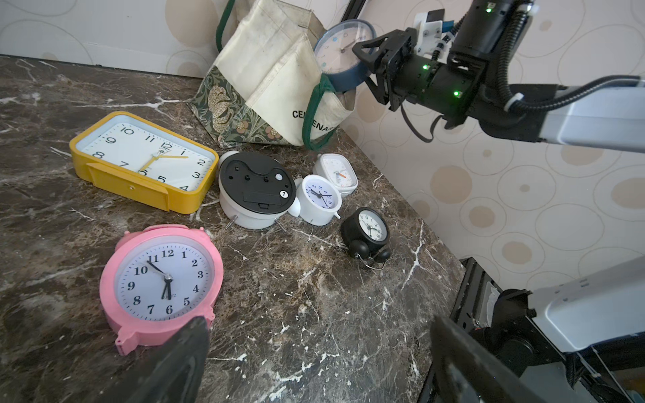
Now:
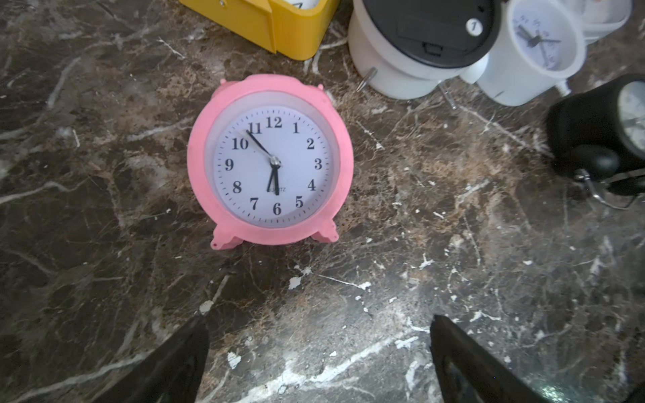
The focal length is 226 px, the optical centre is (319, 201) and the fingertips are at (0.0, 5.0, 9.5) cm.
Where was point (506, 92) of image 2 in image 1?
[314, 219]
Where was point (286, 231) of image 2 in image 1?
[177, 320]
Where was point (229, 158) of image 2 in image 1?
[131, 281]
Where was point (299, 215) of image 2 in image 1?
[186, 311]
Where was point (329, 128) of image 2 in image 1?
[207, 251]
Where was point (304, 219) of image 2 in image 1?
[190, 310]
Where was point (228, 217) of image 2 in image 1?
[131, 319]
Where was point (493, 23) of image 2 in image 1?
[292, 192]
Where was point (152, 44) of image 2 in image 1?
[64, 213]
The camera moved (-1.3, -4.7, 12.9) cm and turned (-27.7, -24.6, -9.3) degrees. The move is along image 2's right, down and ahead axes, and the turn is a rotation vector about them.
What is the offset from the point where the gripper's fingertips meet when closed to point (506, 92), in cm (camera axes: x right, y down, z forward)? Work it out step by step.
In image 1: (314, 219)
Lens distortion: small
Corrected for the turn = (314, 219) rotated by (27.7, 24.6, 9.3) degrees = (429, 107)
Disparity in x = 429 - 506 = -77 px
Pixels from centre = 429 - 319 = 110 px
Depth = (focal length · move right - pixels from centre · move ahead) / disparity = (226 · (-1.3) - 110 · 12.9) / (-77) = (-293.8 - 1419) / (-77) = -1712.8 / (-77) = 22.2 cm
Right of the camera ≈ 18.4 cm
Down from the camera ≈ -10.0 cm
Offset = (right, down, depth) - fingertips = (18.4, -10.0, 22.2) - (0.0, 5.0, 9.5) = (18.4, -15.0, 12.7) cm
If I closed now, would that point be between the fingertips? no
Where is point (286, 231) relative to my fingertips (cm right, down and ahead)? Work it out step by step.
In image 1: (177, 320)
Lens distortion: small, but non-square pixels can throw off triangulation
Depth by eye ≈ 13.7 cm
Right of the camera = (x - centre x) · depth / focal length = (286 - 319) · 13.7 / 226 = -2.0 cm
Down from the camera = (y - centre y) · depth / focal length = (231 - 201) · 13.7 / 226 = 1.8 cm
Offset = (right, down, depth) - fingertips = (-2.0, 1.8, 13.7) - (0.0, 5.0, 9.5) = (-2.0, -3.2, 4.2) cm
If I closed now, would that point be between the fingertips? no
